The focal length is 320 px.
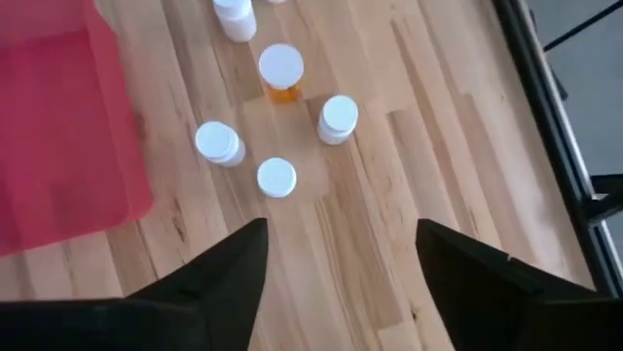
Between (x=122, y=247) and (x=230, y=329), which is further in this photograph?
(x=122, y=247)

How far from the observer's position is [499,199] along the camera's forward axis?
39.0 centimetres

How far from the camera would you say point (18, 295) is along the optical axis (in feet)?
1.14

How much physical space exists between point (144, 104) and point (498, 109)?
1.432 feet

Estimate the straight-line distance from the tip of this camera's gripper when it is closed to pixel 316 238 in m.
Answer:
0.27

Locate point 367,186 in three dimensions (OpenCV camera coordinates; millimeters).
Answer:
(60, 13, 381)

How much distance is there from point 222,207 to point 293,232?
88 millimetres

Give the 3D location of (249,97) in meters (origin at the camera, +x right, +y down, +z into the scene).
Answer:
(-0.082, -0.093, 0.380)

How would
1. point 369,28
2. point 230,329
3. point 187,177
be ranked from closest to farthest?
point 230,329, point 187,177, point 369,28

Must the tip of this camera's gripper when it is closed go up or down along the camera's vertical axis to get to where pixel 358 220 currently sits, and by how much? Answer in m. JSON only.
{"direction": "down", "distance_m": 0.035}

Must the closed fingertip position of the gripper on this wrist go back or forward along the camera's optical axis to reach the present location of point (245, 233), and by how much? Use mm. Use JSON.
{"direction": "back", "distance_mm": 17}

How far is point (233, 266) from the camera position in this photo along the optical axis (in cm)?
7.2

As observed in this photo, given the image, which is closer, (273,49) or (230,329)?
(230,329)

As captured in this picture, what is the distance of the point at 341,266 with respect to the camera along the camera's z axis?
1.221 ft

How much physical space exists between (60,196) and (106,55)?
16.8 cm

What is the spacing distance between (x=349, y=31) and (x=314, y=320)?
352 millimetres

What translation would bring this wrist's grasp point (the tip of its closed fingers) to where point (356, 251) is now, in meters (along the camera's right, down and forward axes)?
(0.036, 0.071, 0.265)

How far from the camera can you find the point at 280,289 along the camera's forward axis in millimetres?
366

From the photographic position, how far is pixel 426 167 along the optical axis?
0.39m

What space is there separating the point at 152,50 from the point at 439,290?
413 mm

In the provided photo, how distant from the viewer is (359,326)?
14.49 inches

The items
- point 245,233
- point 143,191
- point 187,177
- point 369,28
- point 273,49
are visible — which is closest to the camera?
point 245,233

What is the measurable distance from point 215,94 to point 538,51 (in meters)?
0.41

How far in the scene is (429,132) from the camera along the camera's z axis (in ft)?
1.28

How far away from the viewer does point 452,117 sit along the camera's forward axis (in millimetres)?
395

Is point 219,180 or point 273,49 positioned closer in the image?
point 273,49

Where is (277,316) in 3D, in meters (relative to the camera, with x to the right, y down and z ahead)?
(-0.046, 0.162, 0.363)
